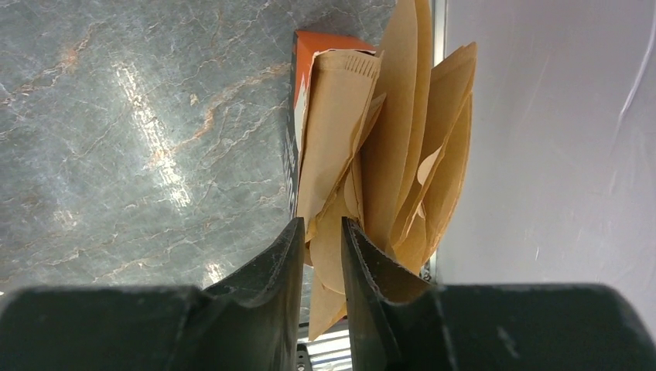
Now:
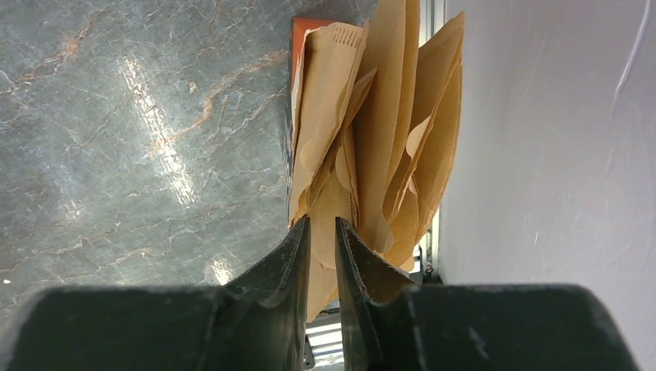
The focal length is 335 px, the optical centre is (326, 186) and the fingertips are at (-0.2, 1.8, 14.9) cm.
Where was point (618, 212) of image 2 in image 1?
[621, 233]
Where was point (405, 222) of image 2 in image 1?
[412, 244]
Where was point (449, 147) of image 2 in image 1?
[458, 172]
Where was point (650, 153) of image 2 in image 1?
[654, 177]
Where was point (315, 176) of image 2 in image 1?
[325, 203]
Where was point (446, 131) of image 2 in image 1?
[456, 158]
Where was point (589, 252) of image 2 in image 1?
[592, 270]
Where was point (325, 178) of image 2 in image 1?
[331, 200]
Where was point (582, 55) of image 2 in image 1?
[586, 77]
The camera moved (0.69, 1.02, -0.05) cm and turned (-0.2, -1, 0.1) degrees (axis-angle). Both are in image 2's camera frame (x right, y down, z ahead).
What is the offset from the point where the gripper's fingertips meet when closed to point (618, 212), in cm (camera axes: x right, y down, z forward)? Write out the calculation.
Same point in image 1: (621, 233)
Lens distortion: small
With the camera's turn undone = (621, 233) rotated by (0.2, 1, -0.1) degrees = (631, 232)
Disparity in y = 232 - 212 = 20 px
Pixels from centre = 232 - 186 = 46 px
Depth = (focal length × move down - pixels from centre × move ahead) / disparity = (335 × 1.02 - 46 × (-0.05)) / 20 = (341.7 - (-2.3)) / 20 = 344 / 20 = 17.2 cm
Right of the camera ≈ 15.2 cm
Down from the camera ≈ 1.4 cm
From the fingertips = (right, down, depth) - fingertips = (15.2, 1.4, 17.2) - (-0.2, 1.8, 14.9) = (15.4, -0.4, 2.3) cm
Is that point where the fingertips would close? no
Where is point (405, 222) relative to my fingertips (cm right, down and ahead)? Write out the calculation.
Same point in image 1: (412, 244)
Lens distortion: small
With the camera's turn undone = (412, 244) rotated by (0.2, 1, -0.1) degrees = (418, 243)
Disparity in y = 243 - 222 = 21 px
Pixels from centre = 243 - 186 = 57 px
Depth = (focal length × move down - pixels from centre × move ahead) / disparity = (335 × 1.02 - 57 × (-0.05)) / 21 = (341.7 - (-2.85)) / 21 = 344.55 / 21 = 16.4 cm
Right of the camera = (x - centre x) × depth / focal length = (405 - 326) × 16.4 / 335 = 3.9 cm
Down from the camera = (y - centre y) × depth / focal length = (222 - 186) × 16.4 / 335 = 1.8 cm
From the fingertips = (right, down, depth) - fingertips = (3.9, 1.8, 16.4) - (-0.2, 1.8, 14.9) = (4.1, 0.0, 1.5) cm
Is that point where the fingertips would close? maybe
